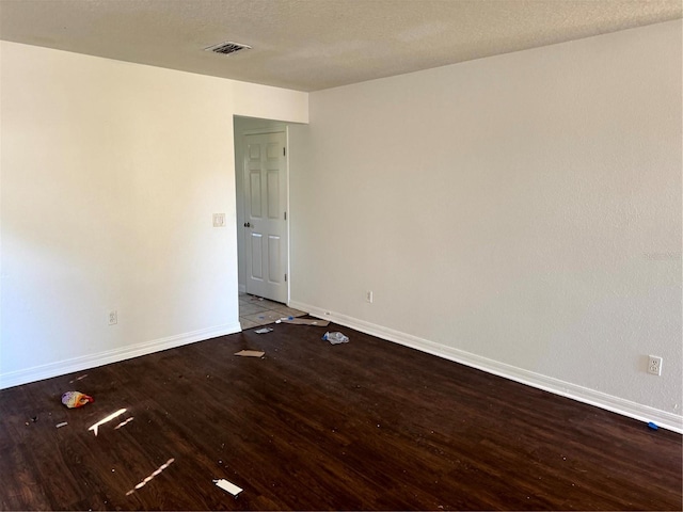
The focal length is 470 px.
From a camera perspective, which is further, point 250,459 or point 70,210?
point 70,210

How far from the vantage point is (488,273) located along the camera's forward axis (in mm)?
3670

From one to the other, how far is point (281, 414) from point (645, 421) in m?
2.30

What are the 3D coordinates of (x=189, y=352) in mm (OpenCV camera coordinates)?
(-1337, 849, 4113)

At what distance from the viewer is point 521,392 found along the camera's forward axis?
3385 millimetres

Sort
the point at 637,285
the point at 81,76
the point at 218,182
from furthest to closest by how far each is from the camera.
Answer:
the point at 218,182 > the point at 81,76 > the point at 637,285

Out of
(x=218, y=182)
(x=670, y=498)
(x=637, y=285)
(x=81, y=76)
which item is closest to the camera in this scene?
(x=670, y=498)

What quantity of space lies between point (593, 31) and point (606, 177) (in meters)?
0.90

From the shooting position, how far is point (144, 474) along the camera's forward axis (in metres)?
2.40

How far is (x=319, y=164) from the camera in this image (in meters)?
4.98

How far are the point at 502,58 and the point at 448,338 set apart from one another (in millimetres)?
2249

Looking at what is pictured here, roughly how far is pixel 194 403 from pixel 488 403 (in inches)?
78.7

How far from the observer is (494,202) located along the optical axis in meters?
3.57

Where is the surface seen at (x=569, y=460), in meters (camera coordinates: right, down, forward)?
(1.24, 1.12, 2.55)

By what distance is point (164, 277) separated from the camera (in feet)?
13.5

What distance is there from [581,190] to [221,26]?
251 centimetres

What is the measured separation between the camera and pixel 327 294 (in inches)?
201

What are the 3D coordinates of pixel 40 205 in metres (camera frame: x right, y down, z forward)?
(-2.19, -0.37, 3.39)

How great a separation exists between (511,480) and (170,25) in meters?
3.16

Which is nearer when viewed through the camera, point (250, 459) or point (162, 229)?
point (250, 459)

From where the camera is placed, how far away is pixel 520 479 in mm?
2383

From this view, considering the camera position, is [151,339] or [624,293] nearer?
[624,293]

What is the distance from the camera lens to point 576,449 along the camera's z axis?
2.66 meters
